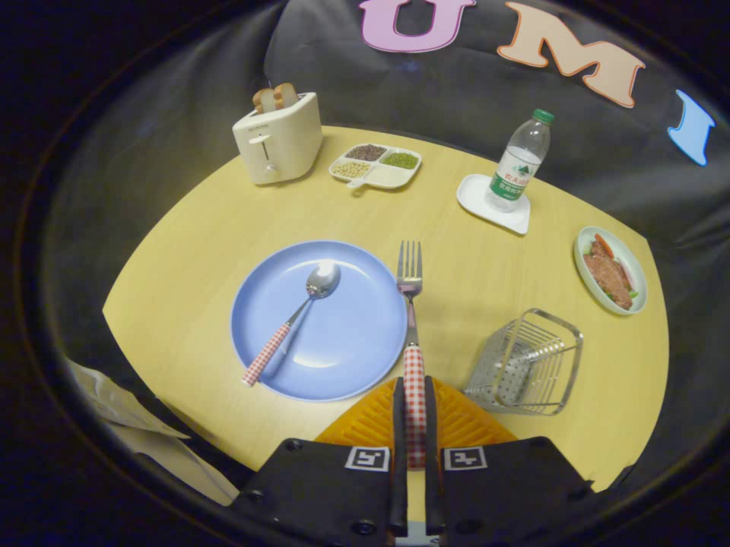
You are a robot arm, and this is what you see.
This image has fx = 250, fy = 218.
(1) Looking from the camera, how much further away is the spot at 321,131 than the spot at 267,435 in cm? Just the number.
Solution: 27.9
(2) From where this photo was taken, how far away is the spot at 316,207 in cm? Just the number.
Solution: 41.1
(3) What depth would a depth sensor at the camera report for the spot at 512,226 in cm? Just the number.
Solution: 35.4
(4) Is the spot at 421,333 out past 10cm from the camera?
Solution: Yep
(5) Estimate the distance from the camera to the spot at 228,335. (in cm) Just the number.
Solution: 30.1
